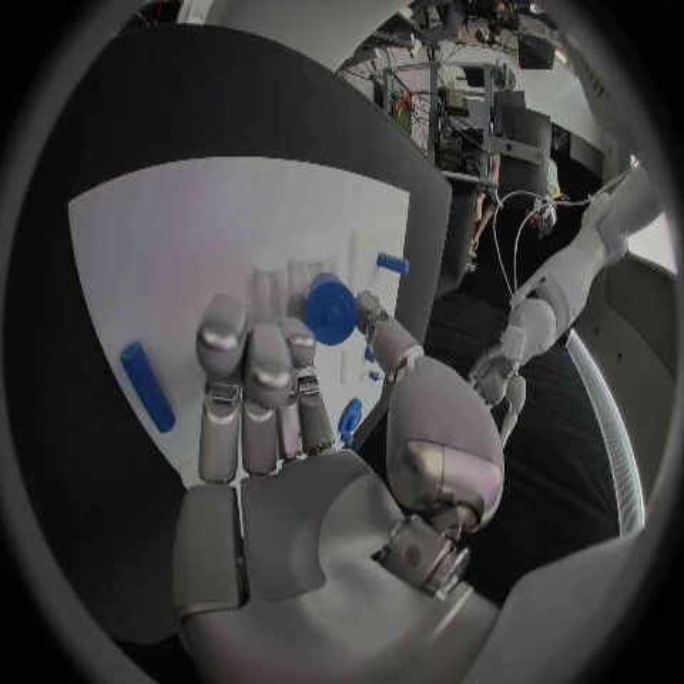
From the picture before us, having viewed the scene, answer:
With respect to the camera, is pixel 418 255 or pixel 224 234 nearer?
pixel 224 234

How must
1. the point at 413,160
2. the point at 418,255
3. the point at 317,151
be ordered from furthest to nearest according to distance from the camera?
the point at 418,255, the point at 413,160, the point at 317,151

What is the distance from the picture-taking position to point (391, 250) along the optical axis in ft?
0.905

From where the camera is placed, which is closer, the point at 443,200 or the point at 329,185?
the point at 329,185

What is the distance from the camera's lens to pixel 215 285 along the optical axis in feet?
0.359

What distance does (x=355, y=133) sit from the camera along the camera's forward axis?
154mm

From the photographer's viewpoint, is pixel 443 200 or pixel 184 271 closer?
pixel 184 271

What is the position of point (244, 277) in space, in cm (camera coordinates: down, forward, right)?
(-3.6, 12.4, -6.5)

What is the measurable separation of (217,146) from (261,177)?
0.115 feet

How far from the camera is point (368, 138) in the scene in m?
0.169

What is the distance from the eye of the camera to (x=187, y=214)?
81mm

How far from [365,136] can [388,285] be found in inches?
7.30

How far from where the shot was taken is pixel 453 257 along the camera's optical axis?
1176 millimetres

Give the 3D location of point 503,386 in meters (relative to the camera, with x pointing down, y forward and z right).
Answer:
(0.074, 0.290, 0.330)

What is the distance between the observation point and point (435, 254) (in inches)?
20.28

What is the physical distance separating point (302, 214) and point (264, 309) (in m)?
0.070

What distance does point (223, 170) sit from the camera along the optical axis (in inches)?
3.43

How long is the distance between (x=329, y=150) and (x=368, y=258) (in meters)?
0.116

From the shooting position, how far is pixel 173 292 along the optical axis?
88 mm

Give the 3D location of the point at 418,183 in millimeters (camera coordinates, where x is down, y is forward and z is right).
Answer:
(-233, 291, 151)

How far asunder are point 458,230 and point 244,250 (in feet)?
4.735

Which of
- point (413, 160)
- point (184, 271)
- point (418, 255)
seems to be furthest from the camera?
point (418, 255)

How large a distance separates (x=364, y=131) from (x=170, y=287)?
0.709 feet
